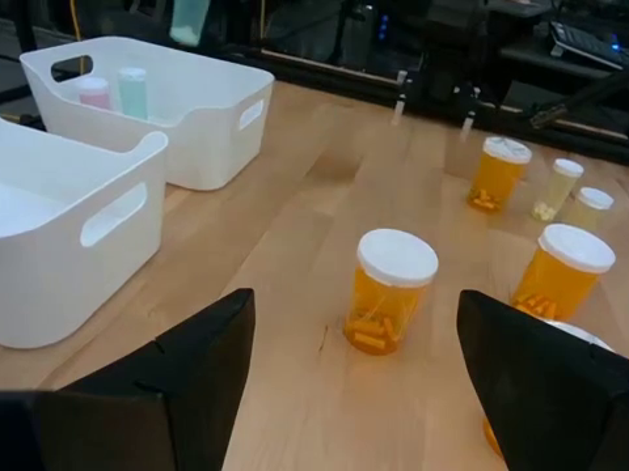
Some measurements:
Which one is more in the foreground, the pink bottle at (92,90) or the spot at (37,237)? the spot at (37,237)
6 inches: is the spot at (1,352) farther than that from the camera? yes
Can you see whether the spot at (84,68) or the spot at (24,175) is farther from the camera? the spot at (84,68)
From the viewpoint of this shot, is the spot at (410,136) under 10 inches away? no
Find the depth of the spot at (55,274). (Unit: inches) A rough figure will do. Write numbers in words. eight inches
